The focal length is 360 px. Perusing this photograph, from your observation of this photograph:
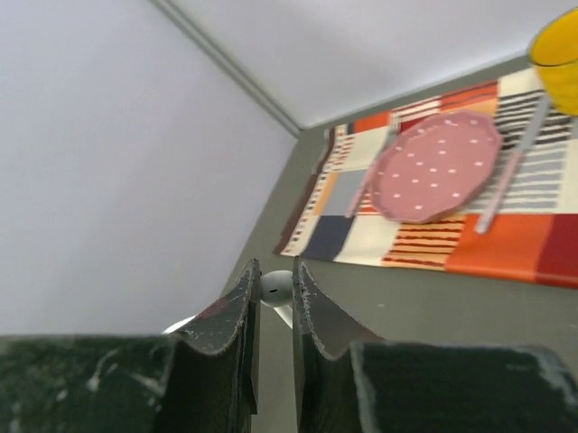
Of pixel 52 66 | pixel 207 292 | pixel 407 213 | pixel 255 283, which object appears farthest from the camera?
pixel 207 292

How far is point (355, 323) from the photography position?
3.35 inches

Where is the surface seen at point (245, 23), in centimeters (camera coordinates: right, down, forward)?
(-9.1, -41.1, 73.4)

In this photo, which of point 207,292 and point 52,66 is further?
point 207,292

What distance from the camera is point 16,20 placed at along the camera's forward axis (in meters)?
0.605

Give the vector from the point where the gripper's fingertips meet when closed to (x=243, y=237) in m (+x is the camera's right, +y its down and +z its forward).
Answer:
(-0.107, 0.024, 0.712)

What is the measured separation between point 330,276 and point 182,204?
1.274ft

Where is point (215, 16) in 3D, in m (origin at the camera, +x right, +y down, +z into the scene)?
(-0.157, -0.434, 0.749)

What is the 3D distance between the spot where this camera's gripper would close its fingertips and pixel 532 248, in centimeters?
32.4

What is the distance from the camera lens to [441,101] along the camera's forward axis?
1.888ft

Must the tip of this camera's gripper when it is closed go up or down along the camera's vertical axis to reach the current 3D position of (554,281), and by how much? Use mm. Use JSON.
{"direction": "down", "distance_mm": 38}

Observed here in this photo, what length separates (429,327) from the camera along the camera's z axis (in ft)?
1.300

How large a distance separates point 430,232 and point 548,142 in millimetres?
169

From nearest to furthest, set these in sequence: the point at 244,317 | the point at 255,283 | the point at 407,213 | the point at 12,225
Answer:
the point at 244,317 → the point at 255,283 → the point at 407,213 → the point at 12,225

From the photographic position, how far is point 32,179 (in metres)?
0.612

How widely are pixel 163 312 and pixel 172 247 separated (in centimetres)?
13.7

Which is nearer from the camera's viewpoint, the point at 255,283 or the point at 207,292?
the point at 255,283

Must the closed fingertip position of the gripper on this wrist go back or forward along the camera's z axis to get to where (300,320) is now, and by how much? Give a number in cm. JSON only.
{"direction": "back", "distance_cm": 5.9}

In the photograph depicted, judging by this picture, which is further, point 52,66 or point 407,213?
point 52,66

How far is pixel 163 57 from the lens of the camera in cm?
75.6

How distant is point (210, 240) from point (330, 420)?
0.777 m

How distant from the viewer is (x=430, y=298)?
0.415 metres

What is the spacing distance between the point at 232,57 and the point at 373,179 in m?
0.491

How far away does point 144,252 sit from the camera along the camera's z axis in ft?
2.370

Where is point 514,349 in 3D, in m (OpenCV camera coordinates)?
(0.022, 0.013, 0.034)

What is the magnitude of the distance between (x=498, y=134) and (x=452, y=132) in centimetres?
8.6

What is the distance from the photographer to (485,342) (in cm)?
34.7
